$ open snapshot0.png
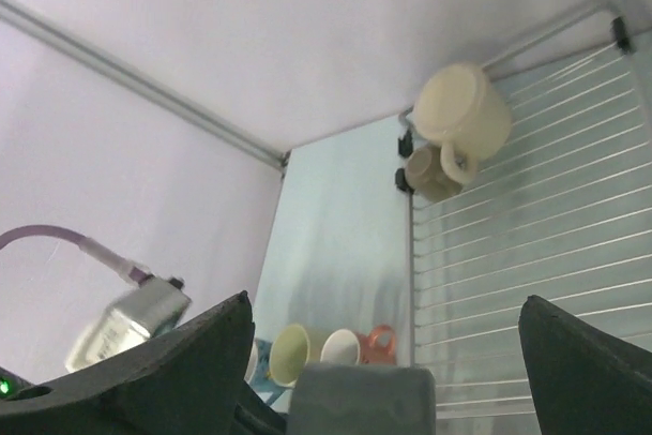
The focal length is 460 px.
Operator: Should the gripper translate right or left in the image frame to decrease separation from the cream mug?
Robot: right
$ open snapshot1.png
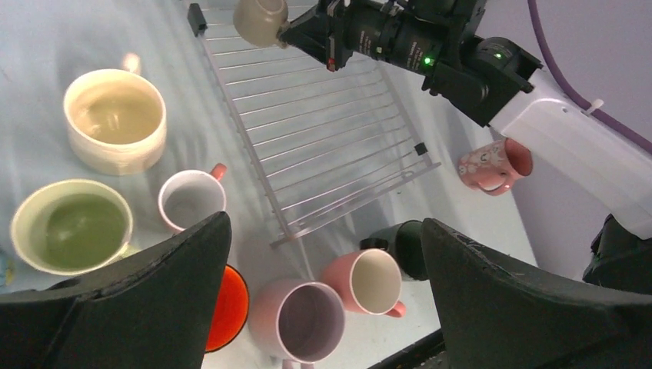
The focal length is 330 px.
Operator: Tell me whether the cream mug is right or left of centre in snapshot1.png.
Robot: left
